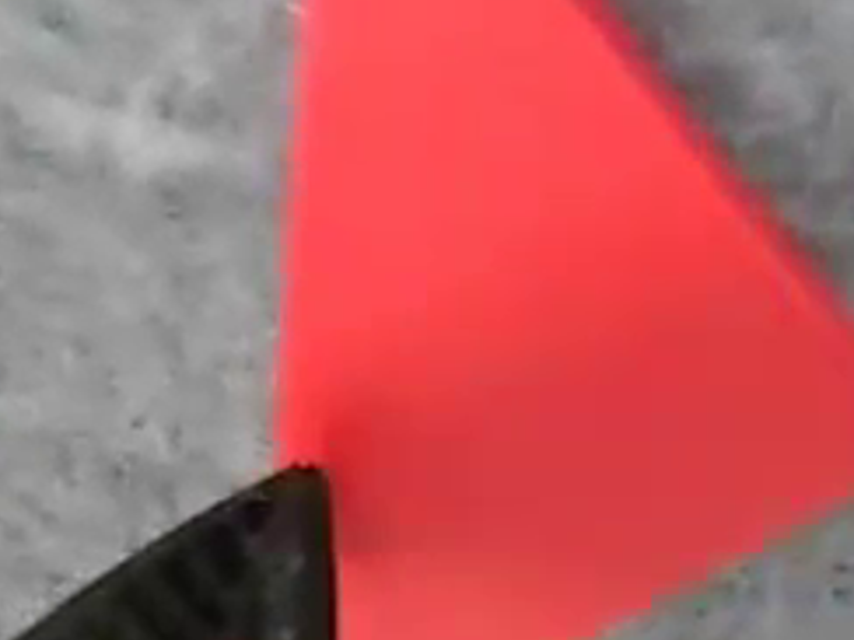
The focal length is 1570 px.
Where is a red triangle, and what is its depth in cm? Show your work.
Location: (572, 375)
Edge pixels: (287, 243), (808, 263)
Size in pixels = √((808 - 287)² + (263 - 243)²) = 521 px
True size ≈ 3.9 cm
Depth = focal length · true size / size in pixels = 1570 · 3.9 / 521 = 11.8 cm
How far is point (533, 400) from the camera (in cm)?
12.2
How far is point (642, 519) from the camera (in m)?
0.126
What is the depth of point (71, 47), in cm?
11.6
